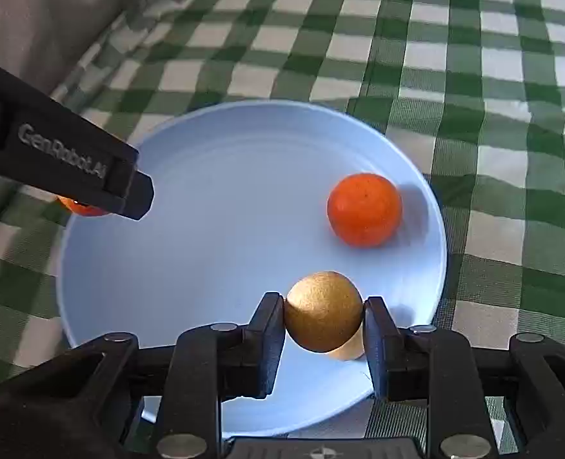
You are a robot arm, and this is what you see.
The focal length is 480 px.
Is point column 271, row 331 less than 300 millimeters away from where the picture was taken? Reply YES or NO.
YES
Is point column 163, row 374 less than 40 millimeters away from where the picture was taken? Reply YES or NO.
NO
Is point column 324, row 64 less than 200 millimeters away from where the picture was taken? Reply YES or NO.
NO
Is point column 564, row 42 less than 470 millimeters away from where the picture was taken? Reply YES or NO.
YES
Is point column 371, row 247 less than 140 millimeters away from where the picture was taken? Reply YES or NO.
NO
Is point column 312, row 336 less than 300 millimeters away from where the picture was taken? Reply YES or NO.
YES
